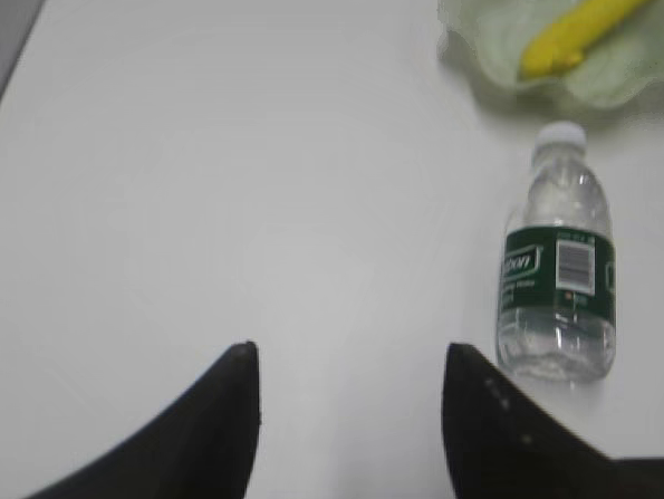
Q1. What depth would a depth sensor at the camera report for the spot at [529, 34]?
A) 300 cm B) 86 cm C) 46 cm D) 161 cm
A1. C) 46 cm

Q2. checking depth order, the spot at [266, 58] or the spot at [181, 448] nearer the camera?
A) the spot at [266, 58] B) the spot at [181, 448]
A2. B) the spot at [181, 448]

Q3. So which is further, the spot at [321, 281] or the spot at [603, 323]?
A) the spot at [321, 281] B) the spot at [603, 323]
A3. A) the spot at [321, 281]

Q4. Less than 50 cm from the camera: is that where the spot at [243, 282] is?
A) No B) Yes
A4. B) Yes

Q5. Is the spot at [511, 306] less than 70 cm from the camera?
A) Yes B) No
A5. A) Yes

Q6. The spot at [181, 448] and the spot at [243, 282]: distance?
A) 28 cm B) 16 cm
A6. A) 28 cm

